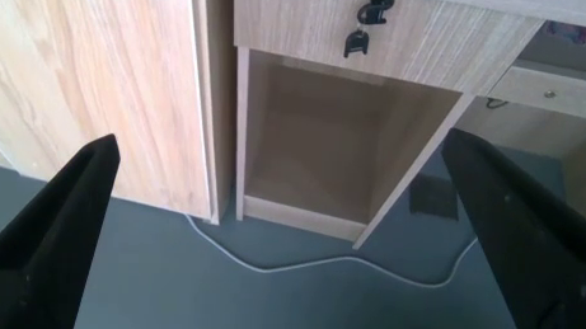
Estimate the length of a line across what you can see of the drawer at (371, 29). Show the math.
Actual size ≈ 30.4 cm
Opposite edges: (235, 4), (515, 57)
Apparent size = sqrt((515 - 235)^2 + (57 - 4)^2) = 285 px
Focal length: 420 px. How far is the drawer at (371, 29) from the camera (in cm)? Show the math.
Distance = focal length * actual size / apparent size = 420 * 30.4 / 285 = 44.8 cm
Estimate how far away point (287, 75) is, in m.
1.088
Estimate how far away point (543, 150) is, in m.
1.105
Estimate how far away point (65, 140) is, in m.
0.747
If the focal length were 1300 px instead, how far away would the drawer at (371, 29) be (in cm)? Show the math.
Distance = focal length * actual size / apparent size = 1300 * 30.4 / 285 = 138.7 cm
